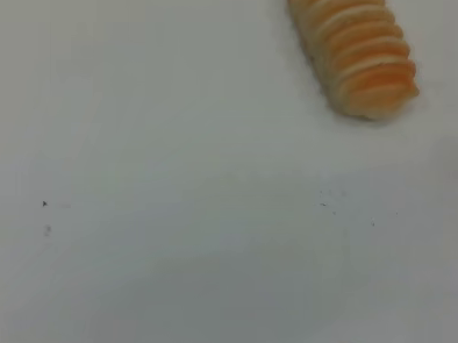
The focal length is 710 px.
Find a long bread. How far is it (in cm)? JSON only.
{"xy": [351, 31], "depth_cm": 49.4}
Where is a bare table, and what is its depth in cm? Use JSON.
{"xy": [140, 297], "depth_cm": 45.9}
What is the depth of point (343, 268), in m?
0.457
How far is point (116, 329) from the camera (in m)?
0.450
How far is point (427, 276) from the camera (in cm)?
45.1
